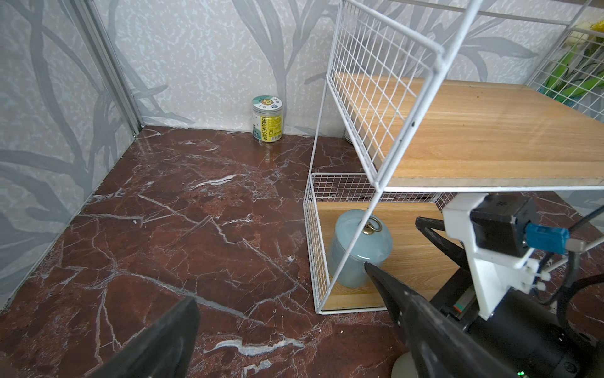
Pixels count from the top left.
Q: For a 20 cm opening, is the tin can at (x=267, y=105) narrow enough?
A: Yes.
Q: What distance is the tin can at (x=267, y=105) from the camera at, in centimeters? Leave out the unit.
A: 52.5
